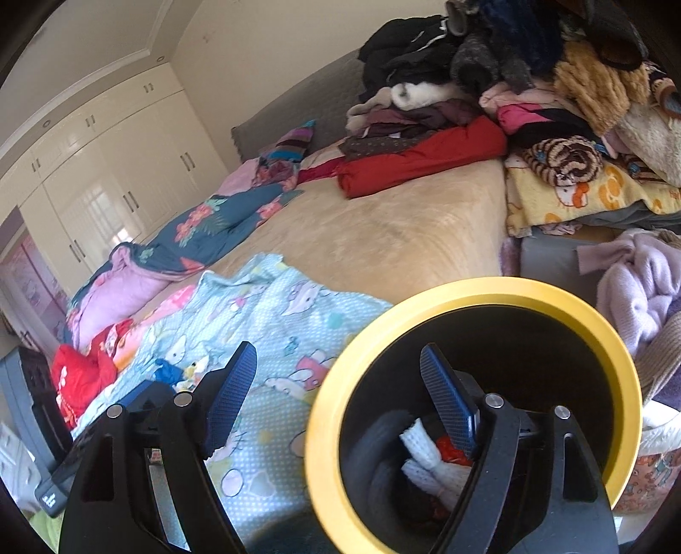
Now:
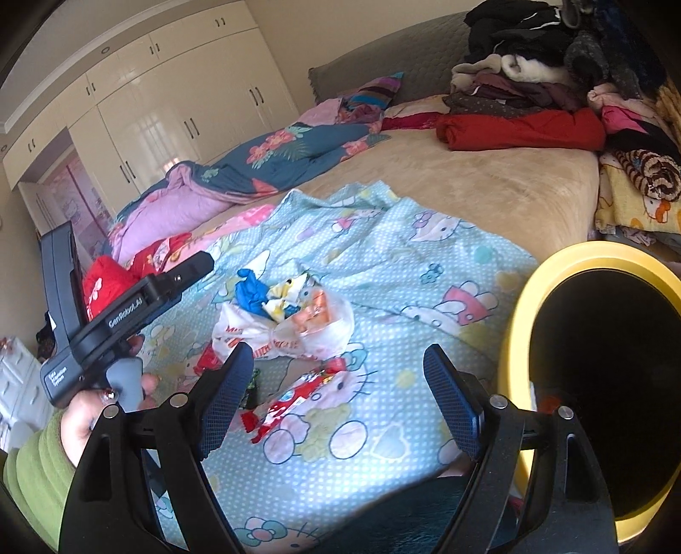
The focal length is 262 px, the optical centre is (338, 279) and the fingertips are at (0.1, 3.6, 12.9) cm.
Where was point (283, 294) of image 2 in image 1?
[190, 375]
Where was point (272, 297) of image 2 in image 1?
[186, 377]
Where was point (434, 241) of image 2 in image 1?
[299, 313]
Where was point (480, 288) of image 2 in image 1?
[326, 354]
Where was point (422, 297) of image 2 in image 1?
[280, 369]
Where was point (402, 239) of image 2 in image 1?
[277, 314]
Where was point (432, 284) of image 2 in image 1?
[291, 355]
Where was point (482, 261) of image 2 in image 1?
[334, 327]
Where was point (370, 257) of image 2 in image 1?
[252, 334]
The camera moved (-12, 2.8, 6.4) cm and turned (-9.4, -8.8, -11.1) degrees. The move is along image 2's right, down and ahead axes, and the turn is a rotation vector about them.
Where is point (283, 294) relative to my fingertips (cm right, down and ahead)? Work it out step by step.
Match in image 1: (190, 375)
Lens distortion: too large to triangulate
Depth by eye ≈ 30.8 cm
Right of the camera = (x - centre x) × depth / focal length = (283 - 338) × 30.8 / 262 = -6.5 cm
Down from the camera = (y - centre y) × depth / focal length = (294 - 279) × 30.8 / 262 = 1.8 cm
From the fingertips = (right, down, depth) - fingertips = (-6.5, 1.8, 30.8) - (0.1, 3.6, 12.9) = (-6.6, -1.8, 17.9) cm
If I closed now, would that point be between the fingertips? no
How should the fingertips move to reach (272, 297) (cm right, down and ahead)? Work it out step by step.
Match in image 1: (186, 377)
Lens distortion: too large to triangulate
Depth by eye ≈ 33.4 cm
Right of the camera ≈ -8.6 cm
Down from the camera ≈ 2.3 cm
From the fingertips = (right, down, depth) - fingertips = (-8.6, 2.3, 33.4) - (0.1, 3.6, 12.9) = (-8.7, -1.3, 20.5) cm
If I closed now, would that point be between the fingertips? no
